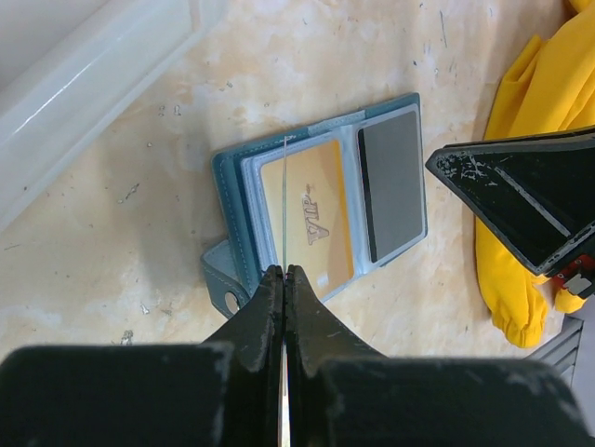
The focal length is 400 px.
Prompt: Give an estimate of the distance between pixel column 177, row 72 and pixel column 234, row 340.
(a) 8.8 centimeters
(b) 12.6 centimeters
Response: (b)

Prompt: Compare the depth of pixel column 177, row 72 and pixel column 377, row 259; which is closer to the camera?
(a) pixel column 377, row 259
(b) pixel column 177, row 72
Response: (b)

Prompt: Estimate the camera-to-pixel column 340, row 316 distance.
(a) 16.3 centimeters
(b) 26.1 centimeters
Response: (b)

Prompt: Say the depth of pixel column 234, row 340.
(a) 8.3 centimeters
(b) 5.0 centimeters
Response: (a)

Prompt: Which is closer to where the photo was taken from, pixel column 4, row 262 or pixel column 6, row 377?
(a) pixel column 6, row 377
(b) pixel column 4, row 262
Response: (a)

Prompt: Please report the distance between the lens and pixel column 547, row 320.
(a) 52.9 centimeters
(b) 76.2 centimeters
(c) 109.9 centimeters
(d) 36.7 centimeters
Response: (a)

